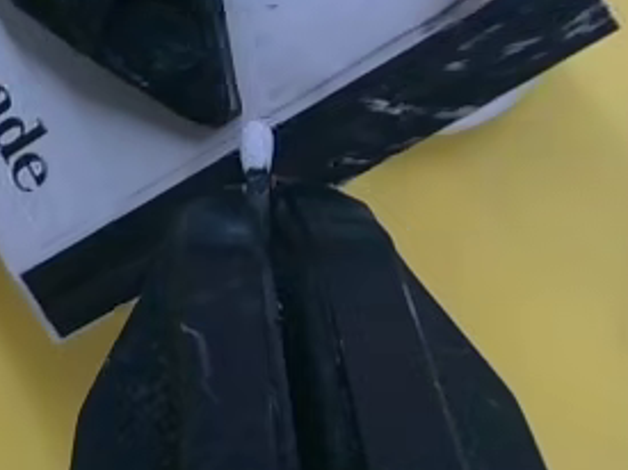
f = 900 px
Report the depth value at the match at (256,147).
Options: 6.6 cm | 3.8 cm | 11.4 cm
11.4 cm
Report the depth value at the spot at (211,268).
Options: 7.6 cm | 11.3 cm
7.6 cm
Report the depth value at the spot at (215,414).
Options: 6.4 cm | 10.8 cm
6.4 cm
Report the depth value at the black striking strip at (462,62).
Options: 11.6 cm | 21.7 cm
11.6 cm
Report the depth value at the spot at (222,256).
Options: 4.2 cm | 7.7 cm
7.7 cm
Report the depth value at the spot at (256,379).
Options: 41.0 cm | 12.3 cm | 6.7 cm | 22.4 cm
6.7 cm
